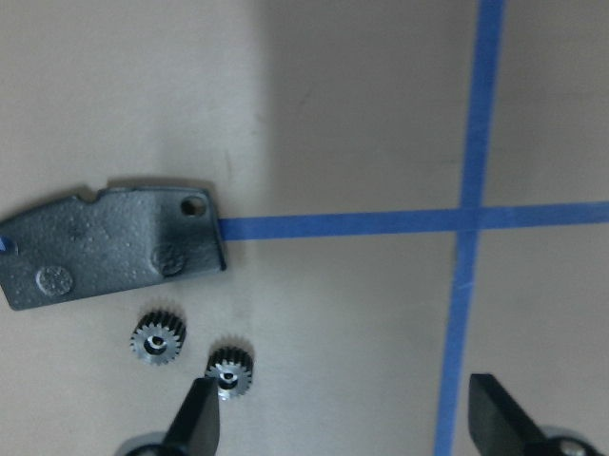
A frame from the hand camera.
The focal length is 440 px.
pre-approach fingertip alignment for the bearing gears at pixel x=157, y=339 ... Left by 3.1 inches / up by 0.2 inches
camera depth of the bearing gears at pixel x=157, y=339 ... 7.6 inches
